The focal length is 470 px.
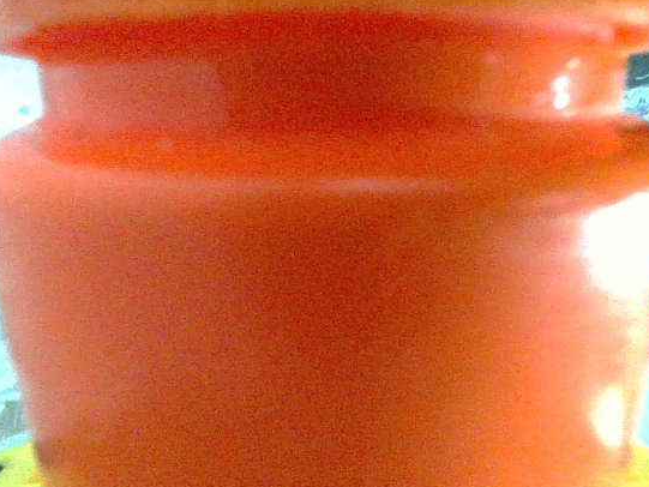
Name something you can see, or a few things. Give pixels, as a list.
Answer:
- orange bottle [320,310]

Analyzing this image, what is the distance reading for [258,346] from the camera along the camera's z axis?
47 mm

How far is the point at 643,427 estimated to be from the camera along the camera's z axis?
45.8cm

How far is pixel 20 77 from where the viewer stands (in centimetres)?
45.0

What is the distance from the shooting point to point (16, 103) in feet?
1.506
